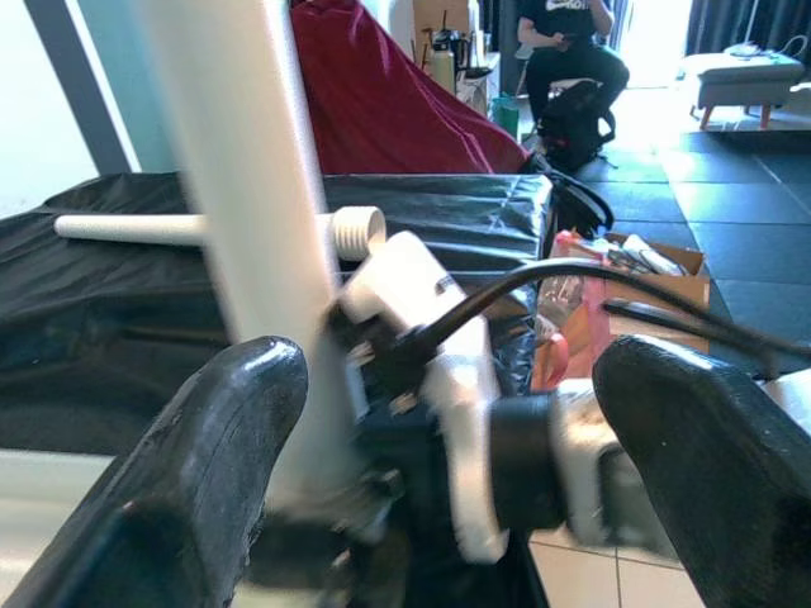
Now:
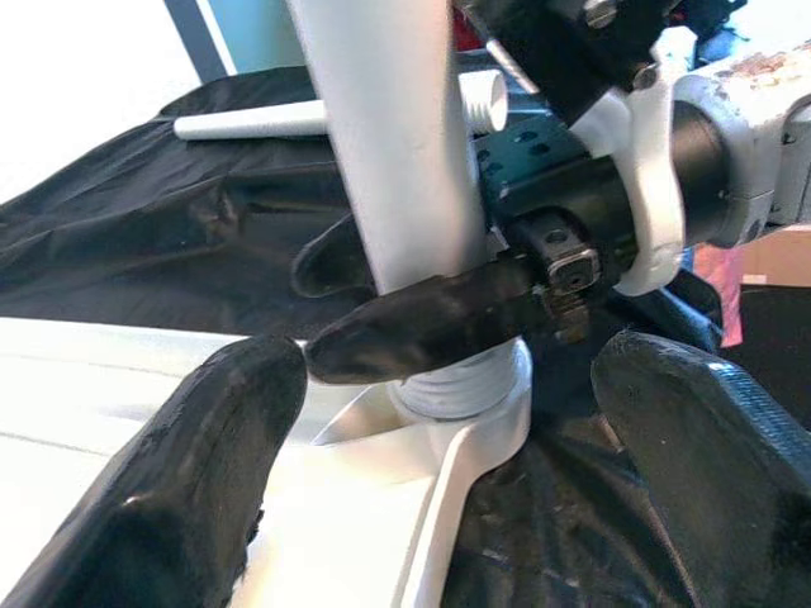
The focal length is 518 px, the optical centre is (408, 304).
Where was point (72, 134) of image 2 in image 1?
out of view
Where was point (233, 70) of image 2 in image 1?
[135, 163]
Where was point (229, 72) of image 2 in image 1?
[131, 166]
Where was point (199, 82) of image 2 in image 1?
[96, 173]
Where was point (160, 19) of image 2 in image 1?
[58, 112]
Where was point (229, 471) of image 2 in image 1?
on the gripper
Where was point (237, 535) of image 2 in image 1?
on the gripper
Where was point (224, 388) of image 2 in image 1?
on the gripper
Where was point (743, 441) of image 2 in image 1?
on the gripper
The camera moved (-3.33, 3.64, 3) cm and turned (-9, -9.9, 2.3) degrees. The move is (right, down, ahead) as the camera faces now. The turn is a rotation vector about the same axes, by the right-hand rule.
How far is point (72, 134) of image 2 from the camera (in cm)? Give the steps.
In image 1: out of view, so can't triangulate
Depth ≈ 69.7 cm
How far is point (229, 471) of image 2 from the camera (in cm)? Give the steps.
In image 1: it moves with the camera, so can't triangulate
Depth ≈ 7.0 cm
